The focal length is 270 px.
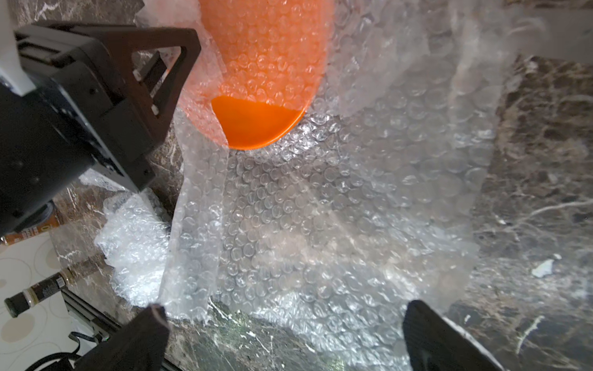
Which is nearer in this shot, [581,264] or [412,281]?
[581,264]

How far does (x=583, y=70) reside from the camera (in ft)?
0.364

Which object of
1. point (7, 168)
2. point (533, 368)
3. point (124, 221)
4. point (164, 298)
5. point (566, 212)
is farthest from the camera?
point (124, 221)

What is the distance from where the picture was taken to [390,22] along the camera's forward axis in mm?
139

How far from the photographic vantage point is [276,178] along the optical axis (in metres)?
0.209

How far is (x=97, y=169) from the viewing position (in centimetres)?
14.4

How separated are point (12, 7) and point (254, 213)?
51.8cm

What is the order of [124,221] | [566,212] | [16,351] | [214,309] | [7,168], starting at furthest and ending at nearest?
[16,351] → [214,309] → [124,221] → [566,212] → [7,168]

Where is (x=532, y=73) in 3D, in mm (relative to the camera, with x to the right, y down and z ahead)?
(104, -46, 118)

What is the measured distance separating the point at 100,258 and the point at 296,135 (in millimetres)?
479

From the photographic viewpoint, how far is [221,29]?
0.182m

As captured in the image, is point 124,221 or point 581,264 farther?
point 124,221

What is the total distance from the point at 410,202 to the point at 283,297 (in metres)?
0.143

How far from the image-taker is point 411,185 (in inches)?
6.25

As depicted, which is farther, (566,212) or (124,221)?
(124,221)

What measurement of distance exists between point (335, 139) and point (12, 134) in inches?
6.35

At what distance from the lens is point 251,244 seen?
0.809ft

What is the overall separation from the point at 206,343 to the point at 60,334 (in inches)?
25.10

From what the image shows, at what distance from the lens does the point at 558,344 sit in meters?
0.147

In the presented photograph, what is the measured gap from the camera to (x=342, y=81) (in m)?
0.160

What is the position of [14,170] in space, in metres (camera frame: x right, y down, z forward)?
(-0.119, -0.006, 0.106)

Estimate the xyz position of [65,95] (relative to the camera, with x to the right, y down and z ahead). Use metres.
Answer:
(-0.091, -0.033, 0.098)

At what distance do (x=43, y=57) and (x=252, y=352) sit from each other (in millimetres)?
296
